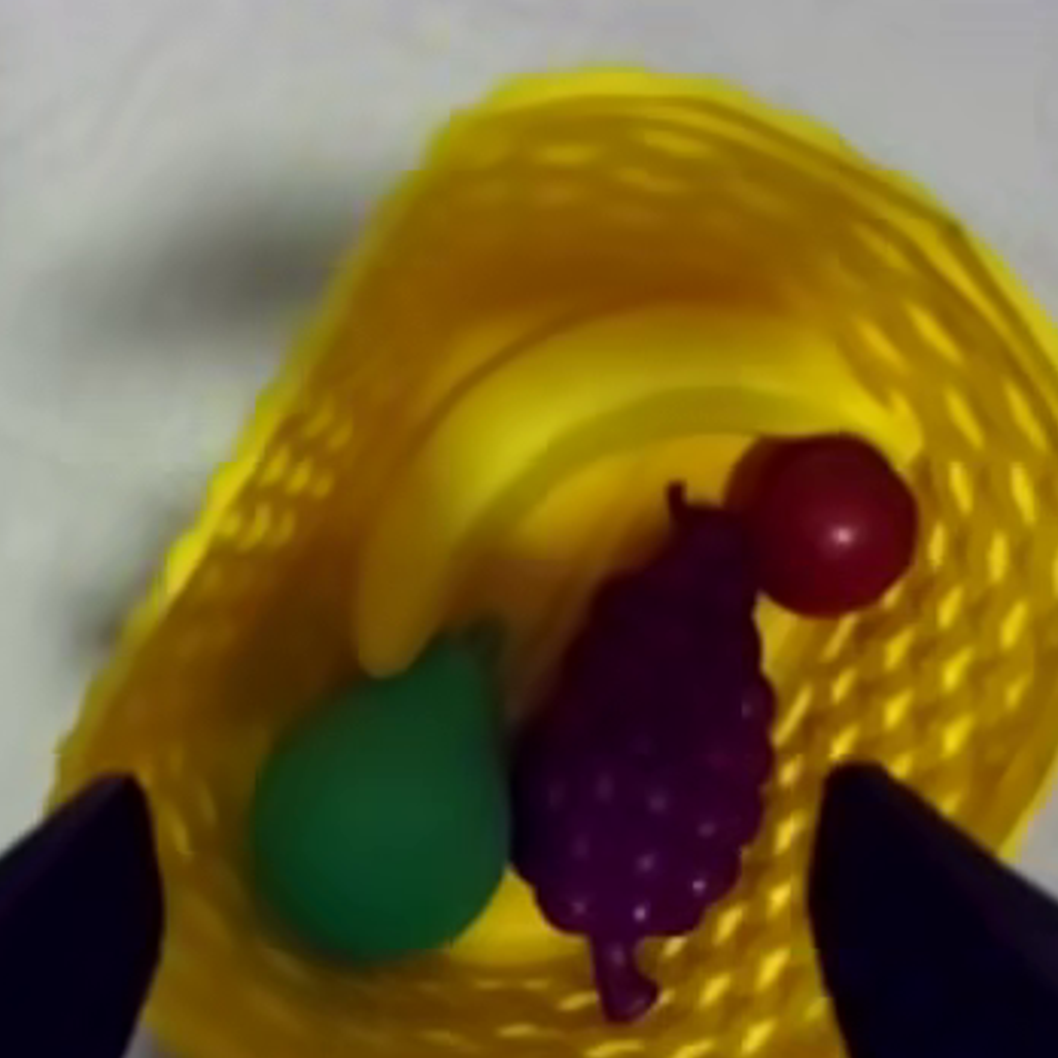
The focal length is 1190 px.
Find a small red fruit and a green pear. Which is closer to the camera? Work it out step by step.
Small red fruit: at (822, 524), depth ≈ 28.4 cm
Green pear: at (372, 831), depth ≈ 24.4 cm
Depths: 24.4 < 28.4
Closer to the camera: green pear
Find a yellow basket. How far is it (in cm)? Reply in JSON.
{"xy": [1010, 433], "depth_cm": 25.5}
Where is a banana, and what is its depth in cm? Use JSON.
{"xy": [542, 433], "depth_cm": 27.9}
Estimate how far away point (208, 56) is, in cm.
28.2
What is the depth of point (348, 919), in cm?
24.7
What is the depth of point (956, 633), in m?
0.28
